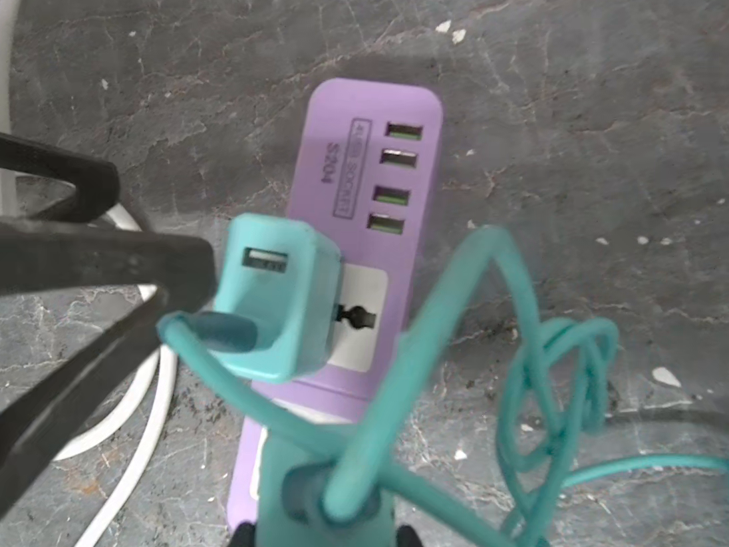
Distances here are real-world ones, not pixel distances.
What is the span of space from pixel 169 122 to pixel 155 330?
136 millimetres

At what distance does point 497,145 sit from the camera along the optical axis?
7.29 inches

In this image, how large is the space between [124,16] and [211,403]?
182 mm

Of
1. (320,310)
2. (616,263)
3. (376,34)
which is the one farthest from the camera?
(376,34)

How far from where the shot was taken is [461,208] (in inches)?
7.27

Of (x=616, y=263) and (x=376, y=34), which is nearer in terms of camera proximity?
(x=616, y=263)

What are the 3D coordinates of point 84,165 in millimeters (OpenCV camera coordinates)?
(-102, -36, 155)

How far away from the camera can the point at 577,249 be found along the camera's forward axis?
0.18 m

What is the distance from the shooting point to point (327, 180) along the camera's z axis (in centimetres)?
16.2

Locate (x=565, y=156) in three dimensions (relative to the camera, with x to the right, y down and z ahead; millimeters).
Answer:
(77, -42, 181)

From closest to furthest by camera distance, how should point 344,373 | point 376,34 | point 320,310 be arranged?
1. point 320,310
2. point 344,373
3. point 376,34

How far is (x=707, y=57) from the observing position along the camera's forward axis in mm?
178

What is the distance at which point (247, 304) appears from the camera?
11.4cm

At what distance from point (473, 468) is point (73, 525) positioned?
0.18 metres

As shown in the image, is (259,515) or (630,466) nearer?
(259,515)

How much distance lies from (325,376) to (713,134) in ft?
0.54

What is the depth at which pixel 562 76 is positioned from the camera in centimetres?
18.5

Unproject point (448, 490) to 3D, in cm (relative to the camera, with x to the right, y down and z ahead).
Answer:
(3.2, 7.9, 17.4)

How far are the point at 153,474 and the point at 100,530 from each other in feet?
0.11

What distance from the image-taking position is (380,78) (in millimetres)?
195

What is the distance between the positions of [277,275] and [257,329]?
0.01m

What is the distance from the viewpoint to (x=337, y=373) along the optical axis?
153 millimetres

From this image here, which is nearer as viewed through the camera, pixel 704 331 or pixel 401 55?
pixel 704 331
